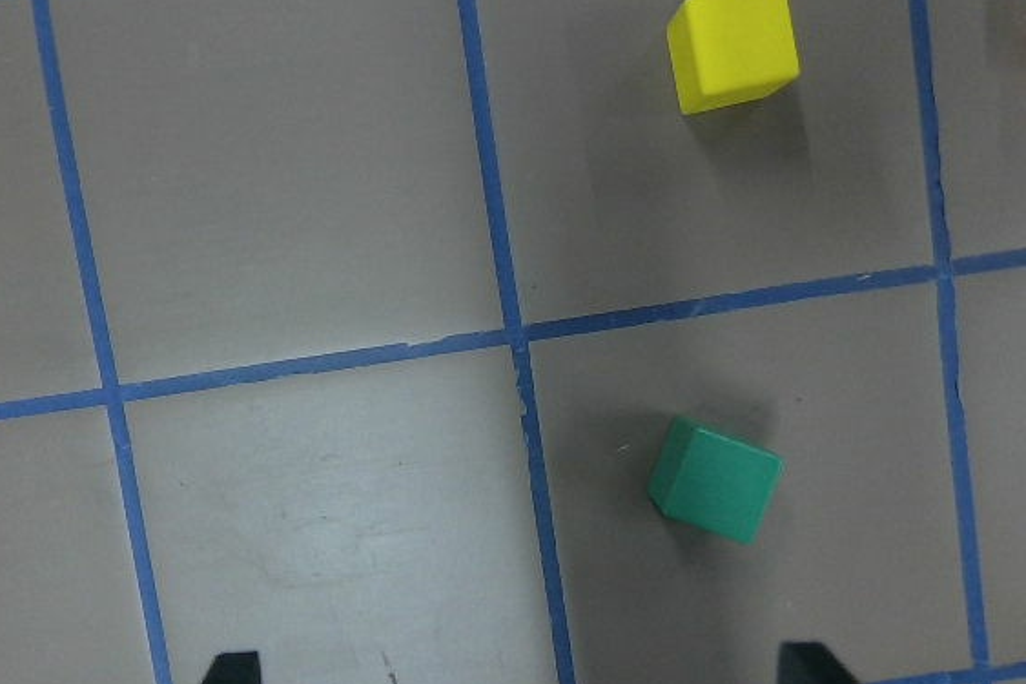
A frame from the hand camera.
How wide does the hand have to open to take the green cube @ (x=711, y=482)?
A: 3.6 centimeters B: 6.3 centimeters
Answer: B
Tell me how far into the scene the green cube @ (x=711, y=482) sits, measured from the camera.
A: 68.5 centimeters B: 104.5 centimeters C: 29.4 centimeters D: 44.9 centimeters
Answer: D
